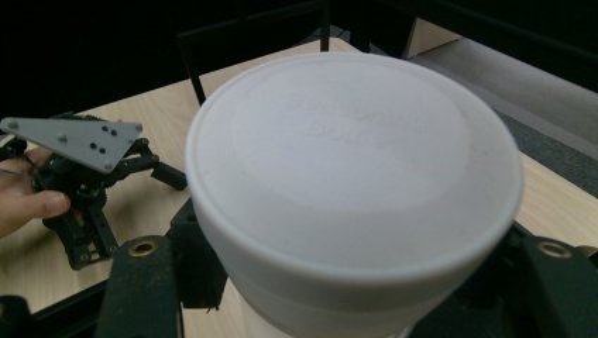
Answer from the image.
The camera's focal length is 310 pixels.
Prompt: Along the optical axis, what's the offset from the surface at column 192, row 38 to the surface at column 516, row 102? Roughly is fine.
Response: roughly 1169mm

Prompt: Measure the surface at column 192, row 38 to the surface at column 182, row 142, straight line. Roughly is fine.
Response: roughly 136mm

Prompt: Let me know the depth of the surface at column 397, row 206. Roughly is fine.
Response: roughly 62mm

Prompt: How far do you reckon the surface at column 429, row 83 is from the surface at column 516, row 102? Roughly is fine.
Response: roughly 1793mm

Prompt: Give me the range from the camera to the surface at column 182, row 142. Roughly is fine.
Response: roughly 411mm

Prompt: Please estimate how far the surface at column 483, row 131 lies from the surface at column 397, row 206. Roughly is fine.
Response: roughly 33mm

Prompt: For this image, determine the depth of the surface at column 483, row 131. Roughly is fine.
Response: roughly 75mm

Prompt: Tell me the distance from the viewpoint to the surface at column 429, row 83. Roughly is fine.
Response: roughly 87mm

